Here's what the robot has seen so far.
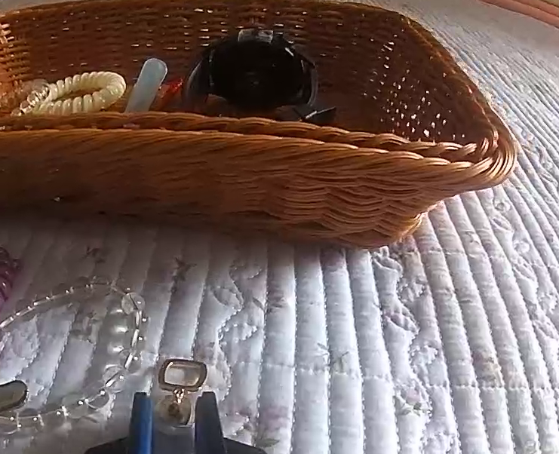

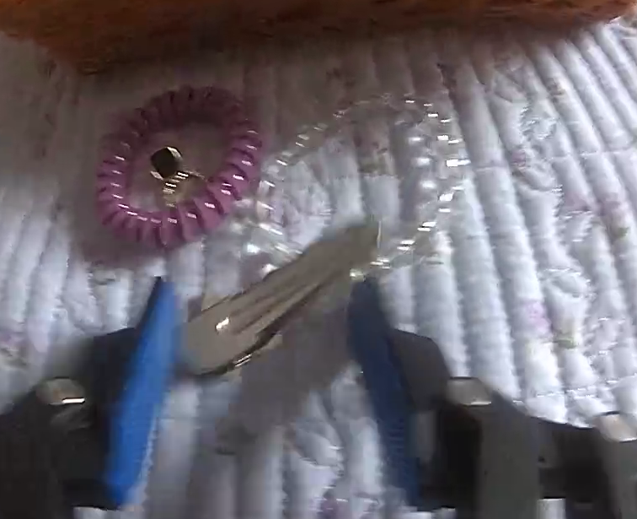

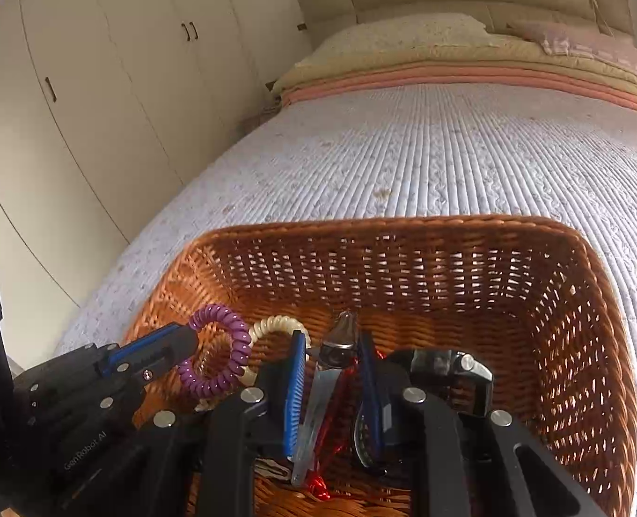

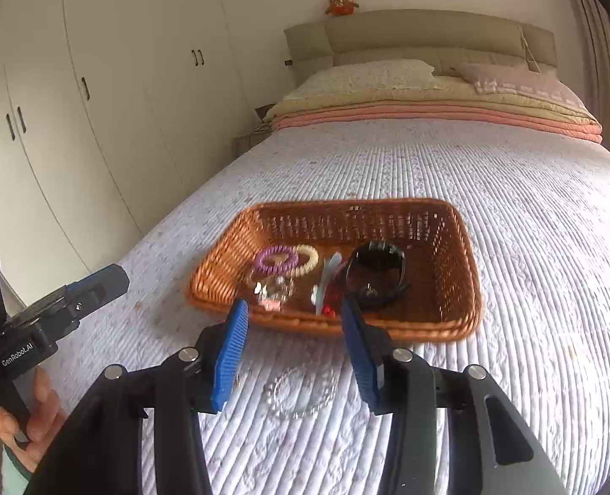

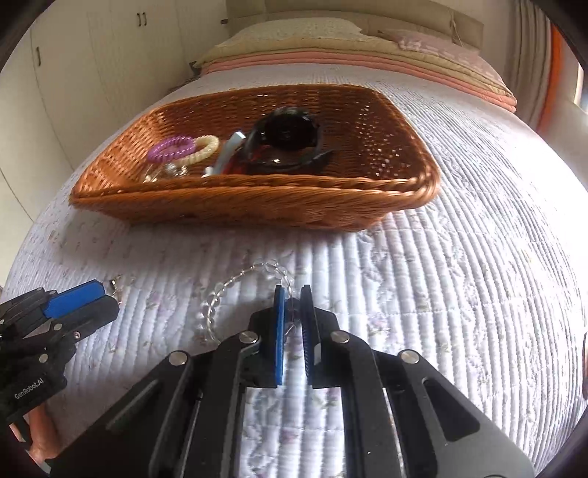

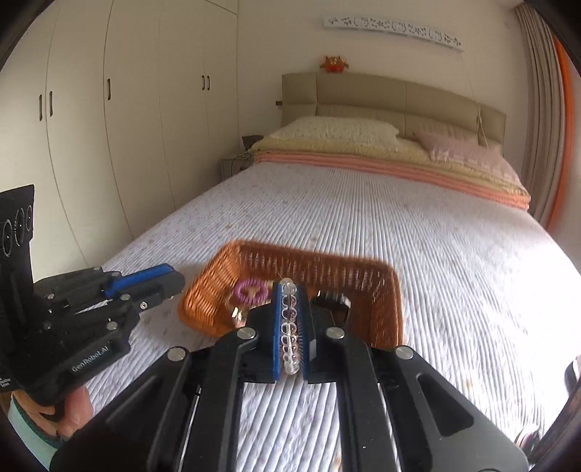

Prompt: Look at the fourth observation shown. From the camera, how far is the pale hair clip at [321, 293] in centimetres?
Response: I'd estimate 26.9 cm.

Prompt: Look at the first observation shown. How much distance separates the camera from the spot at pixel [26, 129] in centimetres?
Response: Its depth is about 13.3 cm.

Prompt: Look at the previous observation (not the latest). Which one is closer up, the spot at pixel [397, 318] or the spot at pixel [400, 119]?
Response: Should be the spot at pixel [397, 318].

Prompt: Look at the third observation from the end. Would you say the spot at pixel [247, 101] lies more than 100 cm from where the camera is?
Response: yes

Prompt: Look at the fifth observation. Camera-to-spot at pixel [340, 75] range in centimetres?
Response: Roughly 55.8 cm.

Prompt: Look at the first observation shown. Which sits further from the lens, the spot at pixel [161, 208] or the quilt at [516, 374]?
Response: The spot at pixel [161, 208] is farther.

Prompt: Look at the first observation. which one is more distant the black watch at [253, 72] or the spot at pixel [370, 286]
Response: Probably the black watch at [253, 72].

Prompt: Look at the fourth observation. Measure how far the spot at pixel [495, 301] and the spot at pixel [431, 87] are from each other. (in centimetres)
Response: Around 99.3 cm.

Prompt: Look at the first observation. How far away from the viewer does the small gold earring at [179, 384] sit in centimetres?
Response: 12.8 cm from the camera.

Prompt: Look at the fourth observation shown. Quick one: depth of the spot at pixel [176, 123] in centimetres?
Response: 126.4 cm from the camera.

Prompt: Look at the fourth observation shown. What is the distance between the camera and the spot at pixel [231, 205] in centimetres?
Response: The depth is 54.6 cm.

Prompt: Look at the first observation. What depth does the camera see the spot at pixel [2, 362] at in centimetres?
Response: Roughly 12.9 cm.

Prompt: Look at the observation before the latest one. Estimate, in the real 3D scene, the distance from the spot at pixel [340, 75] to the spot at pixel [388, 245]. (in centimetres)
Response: My estimate is 66.0 cm.

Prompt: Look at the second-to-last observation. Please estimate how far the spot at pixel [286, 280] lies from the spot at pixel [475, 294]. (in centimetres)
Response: 13.4 cm

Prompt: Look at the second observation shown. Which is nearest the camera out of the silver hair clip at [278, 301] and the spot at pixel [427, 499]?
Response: The spot at pixel [427, 499] is closest.

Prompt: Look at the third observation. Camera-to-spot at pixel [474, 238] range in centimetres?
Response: 14.6 cm from the camera.

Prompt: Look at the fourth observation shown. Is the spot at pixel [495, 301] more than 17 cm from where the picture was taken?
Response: yes

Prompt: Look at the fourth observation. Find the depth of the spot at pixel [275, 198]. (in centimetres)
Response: 52.6 cm from the camera.

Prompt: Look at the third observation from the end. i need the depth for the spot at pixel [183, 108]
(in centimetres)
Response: About 128.9 cm from the camera.

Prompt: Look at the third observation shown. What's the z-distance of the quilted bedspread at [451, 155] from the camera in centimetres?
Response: The depth is 34.4 cm.

